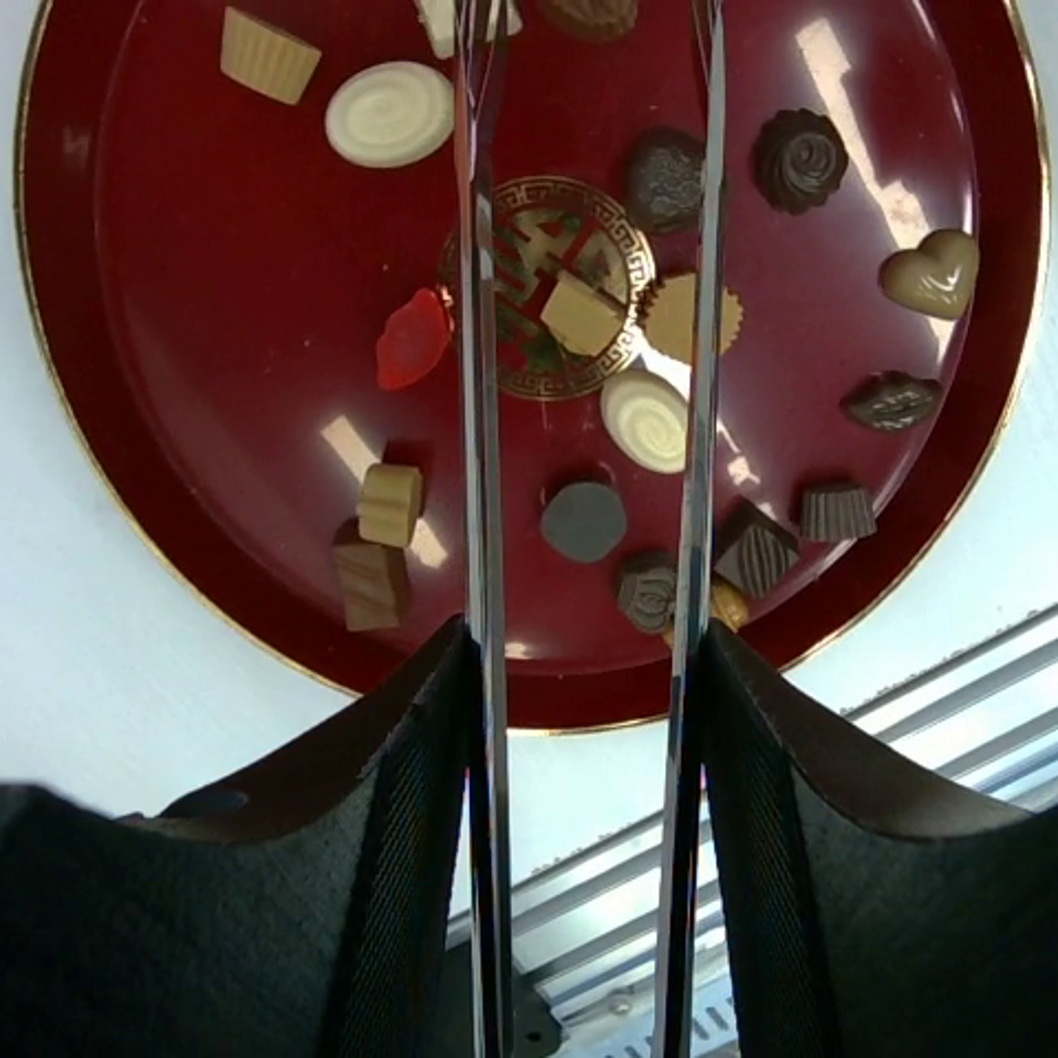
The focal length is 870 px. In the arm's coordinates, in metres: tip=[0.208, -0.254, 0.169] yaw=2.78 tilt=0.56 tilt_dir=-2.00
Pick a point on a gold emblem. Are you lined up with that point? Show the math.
Gold emblem: pixel (554, 221)
Where the gripper would land: (570, 445)
Error right in the image ~ -0.005 m
Error up in the image ~ 0.072 m
Image right, in the arm's axes = (cos(yaw), sin(yaw)) = (cos(2.78), sin(2.78)) = (-0.935, 0.354)
Image up, in the arm's axes = (-sin(yaw), cos(yaw)) = (-0.354, -0.935)
Move = error right * image right + error up * image up = -0.005 * (-0.935, 0.354) + 0.072 * (-0.354, -0.935) = (-0.021, -0.069) m
Goal = tip + move = (0.208, -0.254) + (-0.021, -0.069) = (0.187, -0.323) m
Length of the move = sqrt((-0.021)**2 + (-0.069)**2) = 0.072 m
Lined up (within 0.02 m)? 0.072 >= 0.02, so no
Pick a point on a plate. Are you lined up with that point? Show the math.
Plate: pixel (217, 270)
Where the gripper would land: (570, 445)
Error right in the image ~ -0.111 m
Error up in the image ~ 0.057 m
Image right, in the arm's axes = (cos(yaw), sin(yaw)) = (cos(2.78), sin(2.78)) = (-0.935, 0.354)
Image up, in the arm's axes = (-sin(yaw), cos(yaw)) = (-0.354, -0.935)
Move = error right * image right + error up * image up = -0.111 * (-0.935, 0.354) + 0.057 * (-0.354, -0.935) = (0.084, -0.093) m
Goal = tip + move = (0.208, -0.254) + (0.084, -0.093) = (0.292, -0.347) m
Length of the move = sqrt(0.084**2 + (-0.093)**2) = 0.125 m
Lined up (within 0.02 m)? 0.125 >= 0.02, so no
